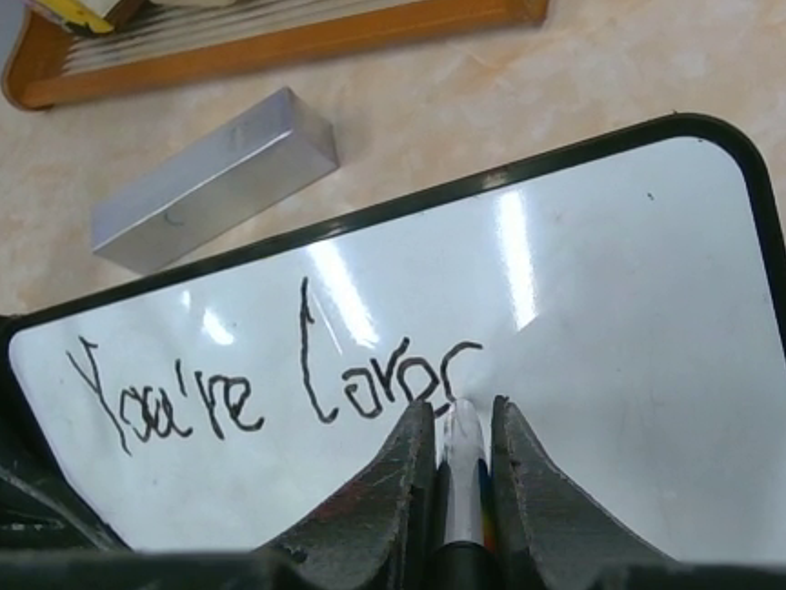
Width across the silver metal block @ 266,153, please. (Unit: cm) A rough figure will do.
Approximately 5 cm.
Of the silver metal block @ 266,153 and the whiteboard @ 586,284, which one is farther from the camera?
The silver metal block.
